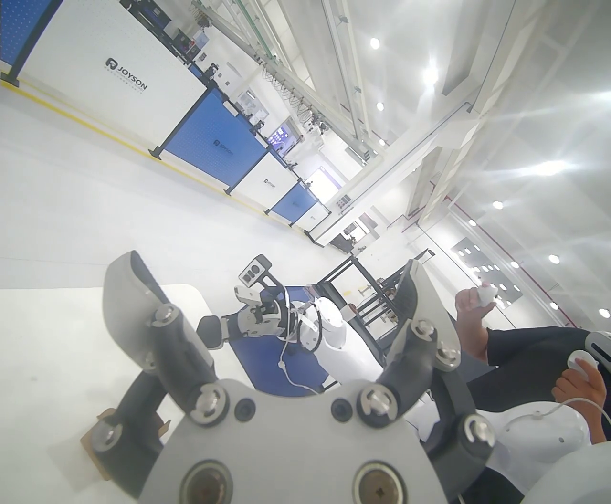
Input: Compute the depth of the spot at pixel (545, 251) in camera coordinates.
(a) 938 cm
(b) 440 cm
Output: b
Input: Tell me which of the spot at pixel (307, 104) and the spot at pixel (284, 173) is more distant from the lens.
(a) the spot at pixel (307, 104)
(b) the spot at pixel (284, 173)
Output: a
Input: How far is the spot at pixel (149, 34) from me, looking through this camera?
(a) 201 cm
(b) 95 cm
(c) 21 cm
(d) 45 cm
Output: a
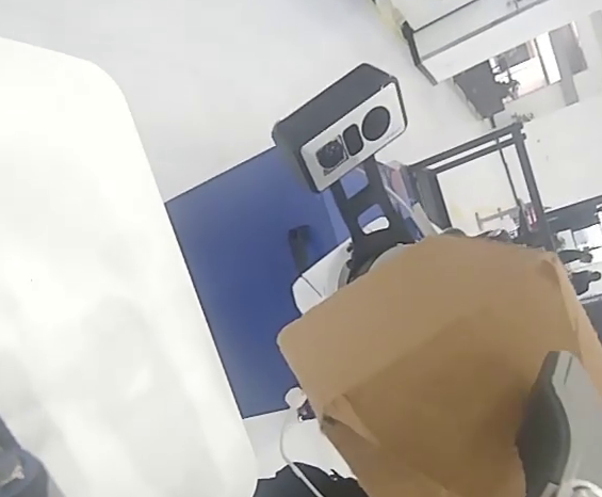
Input: Compute the depth of the spot at pixel (254, 363) in camera coordinates.
(a) 82 cm
(b) 171 cm
(c) 118 cm
Output: a
Input: Tell me which of the spot at pixel (286, 321) and the spot at pixel (109, 254) is more distant from the lens.
(a) the spot at pixel (109, 254)
(b) the spot at pixel (286, 321)
Output: b
Input: How far is the spot at pixel (2, 197) from me, looking through this camera?
(a) 25 cm
(b) 49 cm
(c) 35 cm
(d) 17 cm
Output: b
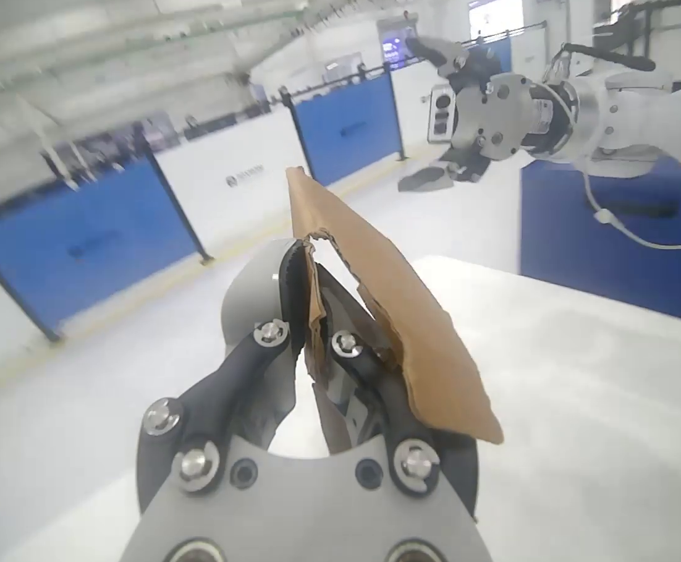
Input: Compute the depth of the spot at pixel (296, 62) in camera coordinates.
(a) 805 cm
(b) 481 cm
Output: b
Input: Tell me which of the spot at pixel (554, 533) and the spot at pixel (142, 34) is more distant from the lens.
(a) the spot at pixel (554, 533)
(b) the spot at pixel (142, 34)
Output: b
Input: How far is the spot at pixel (218, 214) from me, looking through this camera?
(a) 455 cm
(b) 293 cm
Output: b
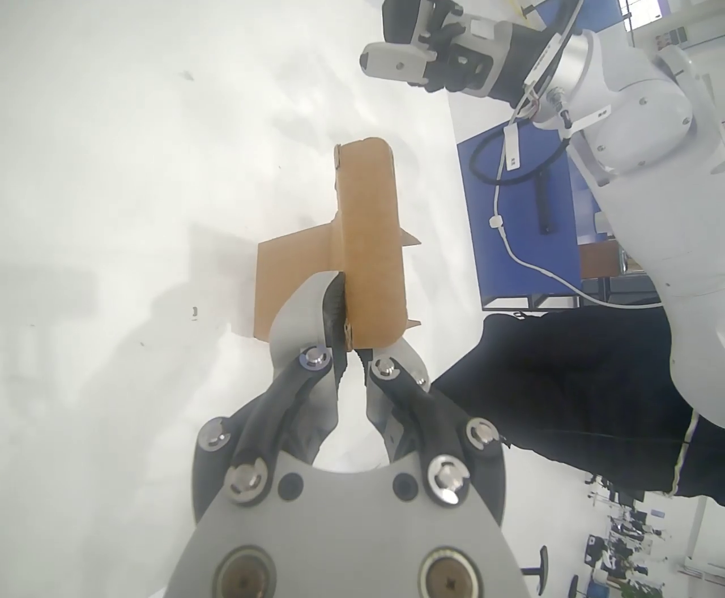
Input: Compute the depth of the spot at pixel (303, 97) in camera coordinates.
(a) 30 cm
(b) 45 cm
(c) 67 cm
Output: a
Input: Tell me which of the spot at pixel (342, 170) and the spot at pixel (154, 269) is more distant from the lens.
(a) the spot at pixel (154, 269)
(b) the spot at pixel (342, 170)
Output: a
Input: How far is the spot at pixel (296, 432) from me, looking through this camera?
(a) 8 cm
(b) 13 cm
(c) 4 cm
(d) 3 cm
Output: a
